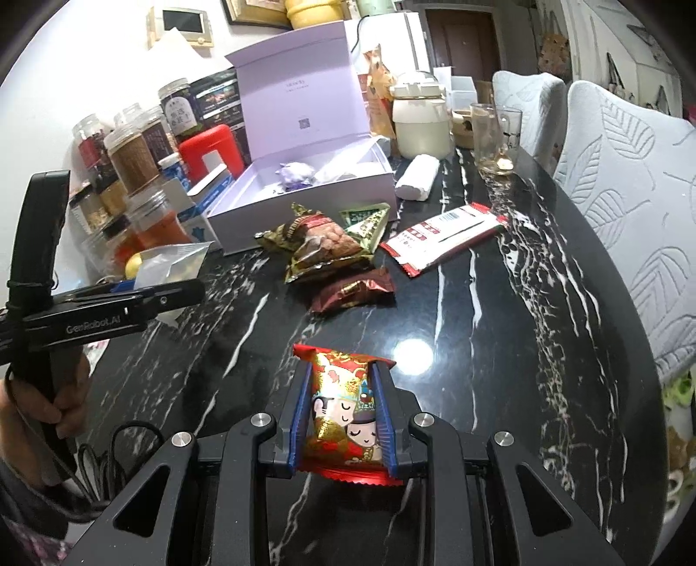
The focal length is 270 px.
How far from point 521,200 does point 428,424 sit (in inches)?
13.44

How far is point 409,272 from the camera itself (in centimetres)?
22.3

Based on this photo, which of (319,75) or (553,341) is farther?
(319,75)

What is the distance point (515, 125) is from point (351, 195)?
282mm

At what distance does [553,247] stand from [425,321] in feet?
0.574

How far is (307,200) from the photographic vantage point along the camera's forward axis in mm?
274

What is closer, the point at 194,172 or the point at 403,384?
the point at 403,384

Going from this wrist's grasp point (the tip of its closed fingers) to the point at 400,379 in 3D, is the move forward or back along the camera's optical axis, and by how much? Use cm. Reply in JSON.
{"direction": "forward", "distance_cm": 3.4}

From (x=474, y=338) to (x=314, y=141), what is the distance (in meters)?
0.415

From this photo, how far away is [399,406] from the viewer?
83 mm

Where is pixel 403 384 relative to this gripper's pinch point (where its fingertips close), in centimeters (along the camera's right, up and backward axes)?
(3.7, -1.8, -3.1)

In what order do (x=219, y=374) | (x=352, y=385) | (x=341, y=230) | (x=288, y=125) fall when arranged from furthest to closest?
(x=288, y=125)
(x=341, y=230)
(x=219, y=374)
(x=352, y=385)

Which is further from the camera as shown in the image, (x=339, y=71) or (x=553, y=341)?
(x=339, y=71)

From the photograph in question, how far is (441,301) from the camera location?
7.83 inches

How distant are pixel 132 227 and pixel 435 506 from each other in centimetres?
43.6

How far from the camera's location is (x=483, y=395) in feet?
0.462

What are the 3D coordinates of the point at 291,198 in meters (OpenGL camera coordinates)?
(-0.055, 0.106, -0.272)

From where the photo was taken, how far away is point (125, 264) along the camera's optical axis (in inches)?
12.59

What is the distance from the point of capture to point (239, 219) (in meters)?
0.287

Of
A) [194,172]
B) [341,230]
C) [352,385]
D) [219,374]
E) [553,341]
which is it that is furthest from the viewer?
[194,172]

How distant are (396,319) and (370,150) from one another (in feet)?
1.007

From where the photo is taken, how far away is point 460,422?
134 mm

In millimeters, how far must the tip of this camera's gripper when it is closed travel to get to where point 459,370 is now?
80

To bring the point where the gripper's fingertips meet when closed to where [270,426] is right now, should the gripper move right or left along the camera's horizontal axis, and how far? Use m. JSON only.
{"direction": "left", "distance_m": 0.023}

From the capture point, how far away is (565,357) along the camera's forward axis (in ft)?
0.451

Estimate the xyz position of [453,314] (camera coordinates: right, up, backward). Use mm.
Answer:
(83, -13, -189)

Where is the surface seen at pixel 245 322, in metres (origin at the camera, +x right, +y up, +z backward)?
(-0.086, -0.023, -0.228)
